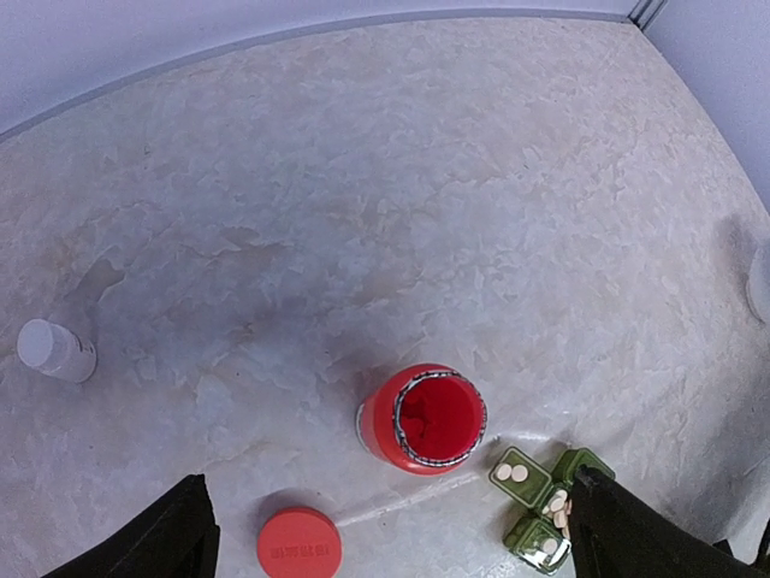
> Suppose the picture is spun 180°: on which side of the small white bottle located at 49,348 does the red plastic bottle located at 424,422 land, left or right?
left
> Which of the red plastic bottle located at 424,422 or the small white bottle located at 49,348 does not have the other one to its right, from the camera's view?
the red plastic bottle
